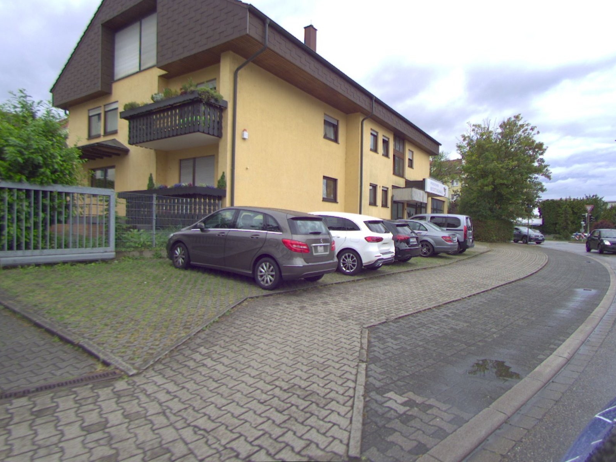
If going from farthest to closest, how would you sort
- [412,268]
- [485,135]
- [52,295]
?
[485,135], [412,268], [52,295]

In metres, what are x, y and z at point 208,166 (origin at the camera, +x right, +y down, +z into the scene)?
(-3.64, -2.28, 13.90)

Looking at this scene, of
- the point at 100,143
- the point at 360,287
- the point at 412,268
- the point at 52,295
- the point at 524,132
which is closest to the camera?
the point at 52,295

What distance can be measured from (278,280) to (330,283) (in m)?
1.62

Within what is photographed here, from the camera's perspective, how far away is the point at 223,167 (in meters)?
12.6

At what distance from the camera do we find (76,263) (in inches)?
321

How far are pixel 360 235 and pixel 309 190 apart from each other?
284 inches

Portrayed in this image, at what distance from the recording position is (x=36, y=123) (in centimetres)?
776

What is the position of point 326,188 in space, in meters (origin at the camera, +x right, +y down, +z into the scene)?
(0.96, -2.11, 19.65)

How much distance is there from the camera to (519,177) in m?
31.0

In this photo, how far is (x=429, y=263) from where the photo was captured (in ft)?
42.9

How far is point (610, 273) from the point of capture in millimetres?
13108

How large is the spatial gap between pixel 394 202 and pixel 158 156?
13384 mm

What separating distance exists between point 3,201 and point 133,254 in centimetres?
310

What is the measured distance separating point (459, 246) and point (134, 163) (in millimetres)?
14572

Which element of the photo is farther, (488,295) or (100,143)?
(100,143)

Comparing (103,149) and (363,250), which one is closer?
(363,250)

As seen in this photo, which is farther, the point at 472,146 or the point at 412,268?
the point at 472,146

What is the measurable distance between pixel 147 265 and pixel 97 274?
146 centimetres

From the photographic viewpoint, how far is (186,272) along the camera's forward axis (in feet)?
28.0

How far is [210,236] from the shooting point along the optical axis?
8341 mm

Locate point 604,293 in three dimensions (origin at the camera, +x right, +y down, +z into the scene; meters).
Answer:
(6.85, 1.38, 9.00)

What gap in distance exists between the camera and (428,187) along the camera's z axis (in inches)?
930
